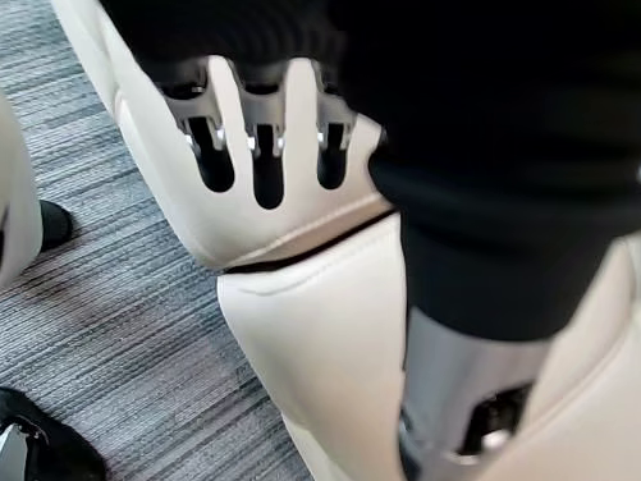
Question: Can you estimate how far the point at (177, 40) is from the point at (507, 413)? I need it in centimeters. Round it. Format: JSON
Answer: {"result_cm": 9}

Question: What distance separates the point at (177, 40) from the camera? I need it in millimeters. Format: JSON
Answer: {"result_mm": 76}

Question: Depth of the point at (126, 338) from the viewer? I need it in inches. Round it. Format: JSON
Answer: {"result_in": 22}

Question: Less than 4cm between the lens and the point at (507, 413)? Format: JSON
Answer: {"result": false}

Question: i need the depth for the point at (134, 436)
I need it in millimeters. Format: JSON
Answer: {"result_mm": 535}

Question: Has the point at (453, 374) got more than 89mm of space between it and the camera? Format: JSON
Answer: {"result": false}

